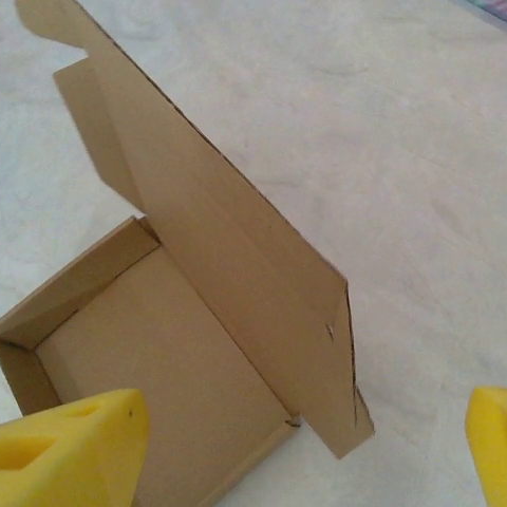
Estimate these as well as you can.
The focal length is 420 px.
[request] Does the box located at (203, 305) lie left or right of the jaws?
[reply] Left
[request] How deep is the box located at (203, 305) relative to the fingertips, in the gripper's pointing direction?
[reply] 21.6 cm
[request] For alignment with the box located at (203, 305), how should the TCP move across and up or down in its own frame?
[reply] 8.1 cm left, then 11.4 cm down
